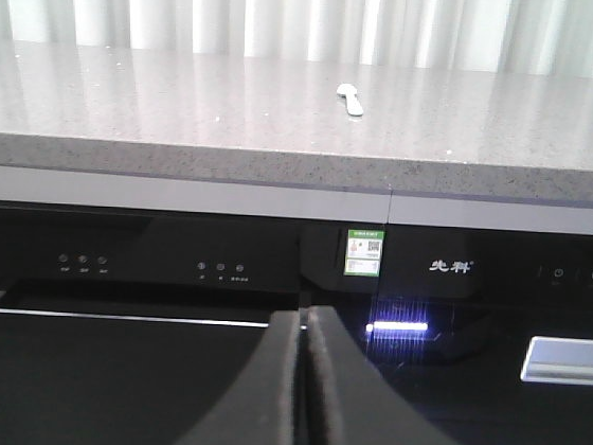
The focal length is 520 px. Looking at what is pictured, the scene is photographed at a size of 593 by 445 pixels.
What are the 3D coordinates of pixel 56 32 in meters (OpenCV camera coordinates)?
(-0.539, -0.428, 1.183)

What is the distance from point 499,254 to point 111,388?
554 millimetres

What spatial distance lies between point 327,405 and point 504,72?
1267mm

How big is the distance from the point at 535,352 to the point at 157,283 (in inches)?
19.75

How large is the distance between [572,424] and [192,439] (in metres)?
0.834

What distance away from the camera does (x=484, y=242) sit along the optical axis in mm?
623

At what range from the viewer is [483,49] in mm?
1175

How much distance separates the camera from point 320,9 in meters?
1.145

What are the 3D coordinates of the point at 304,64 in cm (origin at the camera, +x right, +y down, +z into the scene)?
(1.7, -34.4, 113.6)

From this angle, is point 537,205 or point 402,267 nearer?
point 537,205

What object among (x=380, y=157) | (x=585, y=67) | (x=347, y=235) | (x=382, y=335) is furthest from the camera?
(x=585, y=67)

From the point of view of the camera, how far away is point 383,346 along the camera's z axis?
2.295ft

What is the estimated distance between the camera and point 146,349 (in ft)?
2.361

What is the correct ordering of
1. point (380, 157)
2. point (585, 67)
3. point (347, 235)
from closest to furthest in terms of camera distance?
1. point (380, 157)
2. point (347, 235)
3. point (585, 67)

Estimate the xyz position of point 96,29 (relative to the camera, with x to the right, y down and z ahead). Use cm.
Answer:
(-44.6, -43.3, 117.5)

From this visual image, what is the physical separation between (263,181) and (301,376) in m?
0.506

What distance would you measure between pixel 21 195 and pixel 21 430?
0.384 m

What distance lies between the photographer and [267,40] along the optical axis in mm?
1180

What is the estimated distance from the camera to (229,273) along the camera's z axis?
0.664 m

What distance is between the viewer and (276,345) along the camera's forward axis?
0.099 m

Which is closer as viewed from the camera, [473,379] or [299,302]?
[299,302]

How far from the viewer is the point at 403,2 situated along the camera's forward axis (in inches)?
45.06

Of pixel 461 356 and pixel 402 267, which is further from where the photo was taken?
pixel 461 356
